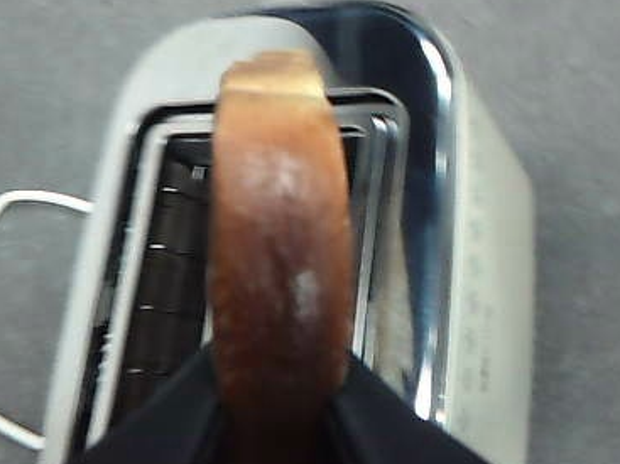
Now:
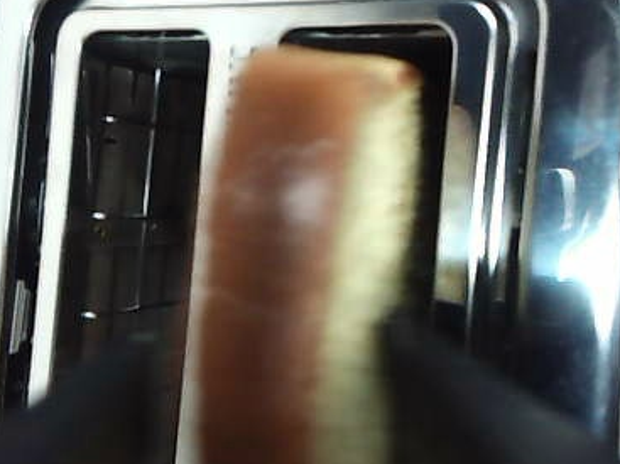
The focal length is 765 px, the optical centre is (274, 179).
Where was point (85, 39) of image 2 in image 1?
[165, 138]
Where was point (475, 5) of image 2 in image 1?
[375, 119]
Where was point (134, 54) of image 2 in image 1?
[183, 156]
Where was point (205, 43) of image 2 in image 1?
hidden
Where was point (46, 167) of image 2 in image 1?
[130, 215]
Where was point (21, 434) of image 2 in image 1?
on the gripper
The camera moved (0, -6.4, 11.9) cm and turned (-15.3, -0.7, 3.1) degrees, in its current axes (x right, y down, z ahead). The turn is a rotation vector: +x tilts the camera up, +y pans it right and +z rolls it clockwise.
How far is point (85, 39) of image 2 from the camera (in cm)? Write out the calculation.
Match in image 1: (165, 138)
Lens distortion: small
Corrected for the turn = (165, 138) rotated by (15.3, 0.7, -3.1) degrees = (161, -68)
Parallax in y = -68 − 39 = -107 px
Pixels from centre = -68 − 179 = -247 px
Depth = (focal length × move down − pixels from centre × move ahead) ÷ parallax = (765 × (-6.4) − (-247) × 11.9) ÷ (-107) = (-4896 − (-2939.3)) ÷ (-107) = -1956.7 ÷ (-107) = 18.3 cm
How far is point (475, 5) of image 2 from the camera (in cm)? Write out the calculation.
Match in image 1: (375, 119)
Lens distortion: small
Corrected for the turn = (375, 119) rotated by (15.3, 0.7, -3.1) degrees = (382, -103)
Parallax in y = -103 − 5 = -108 px
Pixels from centre = -103 − 179 = -282 px
Depth = (focal length × move down − pixels from centre × move ahead) ÷ parallax = (765 × (-6.4) − (-282) × 11.9) ÷ (-108) = (-4896 − (-3355.8)) ÷ (-108) = -1540.2 ÷ (-108) = 14.3 cm
